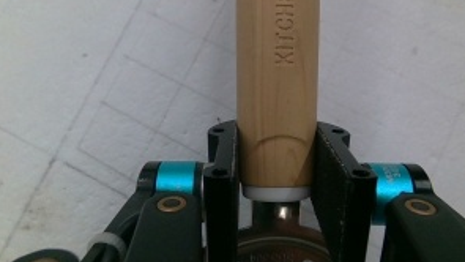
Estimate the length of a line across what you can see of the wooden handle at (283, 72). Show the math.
Physical size: about 2.0 cm
Opposite edges: (237, 72), (316, 72)
Size in pixels = 316 - 237 = 79 px
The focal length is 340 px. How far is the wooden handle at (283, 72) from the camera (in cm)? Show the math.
Distance from the camera = focal length * physical size / size in pixels = 340 * 2.0 / 79 = 8.6 cm
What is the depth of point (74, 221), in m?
0.125
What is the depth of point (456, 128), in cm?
12.1
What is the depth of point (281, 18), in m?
0.086
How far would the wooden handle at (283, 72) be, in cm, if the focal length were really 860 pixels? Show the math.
Distance from the camera = focal length * physical size / size in pixels = 860 * 2.0 / 79 = 21.8 cm
